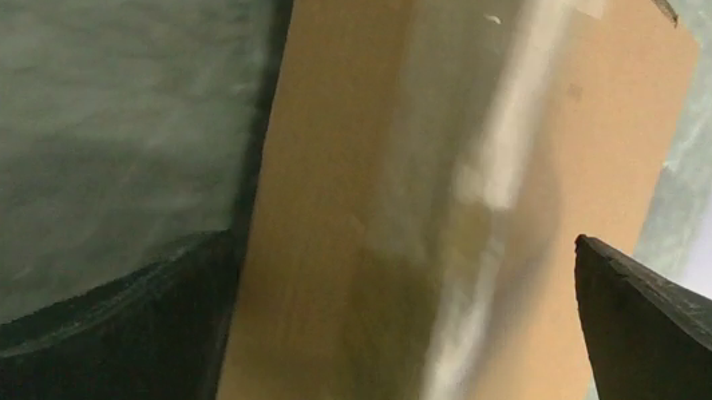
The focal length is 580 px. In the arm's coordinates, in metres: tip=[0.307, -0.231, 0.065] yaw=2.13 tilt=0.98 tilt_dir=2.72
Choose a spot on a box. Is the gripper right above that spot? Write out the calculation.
Box: pixel (490, 56)
Going straight down, the gripper lands at: (283, 192)
Offset right in the picture ≈ -0.004 m
Offset up in the picture ≈ 0.053 m
Picture right, in the arm's axes = (cos(yaw), sin(yaw)) = (cos(2.13), sin(2.13)) = (-0.531, 0.848)
Picture up, in the arm's axes = (-sin(yaw), cos(yaw)) = (-0.848, -0.531)
Move = offset right × picture right + offset up × picture up = -0.004 × (-0.531, 0.848) + 0.053 × (-0.848, -0.531) = (-0.043, -0.032) m
Goal = tip + move = (0.307, -0.231) + (-0.043, -0.032) = (0.264, -0.263) m
Length of the move = √((-0.043)² + (-0.032)²) = 0.054 m
Lined up (within 0.02 m)? 0.054 ≥ 0.02, so no
